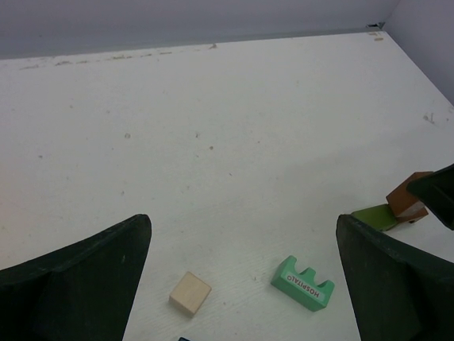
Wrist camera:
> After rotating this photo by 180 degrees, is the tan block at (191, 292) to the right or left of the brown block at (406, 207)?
right
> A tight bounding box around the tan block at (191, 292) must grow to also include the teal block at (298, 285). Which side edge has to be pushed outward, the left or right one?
right
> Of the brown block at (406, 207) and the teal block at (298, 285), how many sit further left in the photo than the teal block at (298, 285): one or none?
none
